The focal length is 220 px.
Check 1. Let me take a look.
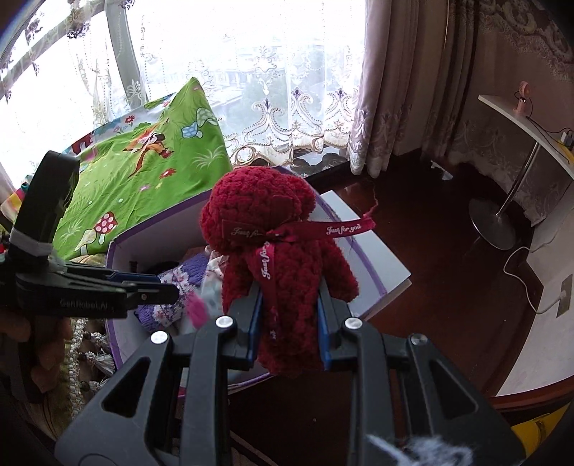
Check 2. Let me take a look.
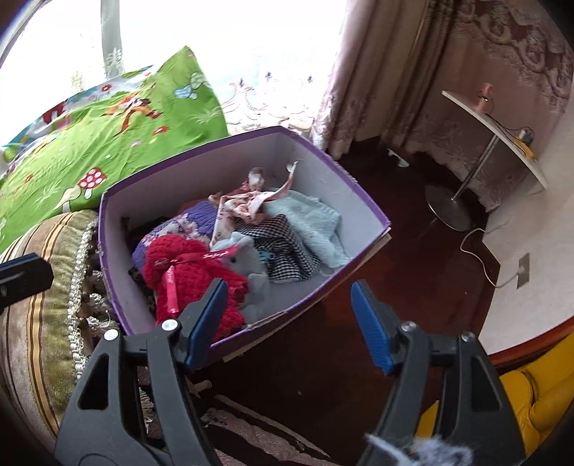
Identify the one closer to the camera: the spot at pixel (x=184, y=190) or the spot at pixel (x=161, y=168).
The spot at pixel (x=161, y=168).

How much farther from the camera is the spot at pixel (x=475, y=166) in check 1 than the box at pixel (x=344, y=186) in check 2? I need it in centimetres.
81.1 cm.

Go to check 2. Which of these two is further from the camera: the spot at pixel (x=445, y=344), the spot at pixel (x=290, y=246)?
The spot at pixel (x=290, y=246).

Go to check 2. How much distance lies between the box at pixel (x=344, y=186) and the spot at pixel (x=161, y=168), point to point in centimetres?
About 25.6 cm.

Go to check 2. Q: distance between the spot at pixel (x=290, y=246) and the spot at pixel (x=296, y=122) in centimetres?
About 109.4 cm.

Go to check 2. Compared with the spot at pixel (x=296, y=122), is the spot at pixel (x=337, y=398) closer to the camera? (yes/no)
Yes.

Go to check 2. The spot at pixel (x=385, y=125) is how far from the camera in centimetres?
About 140.1 cm.

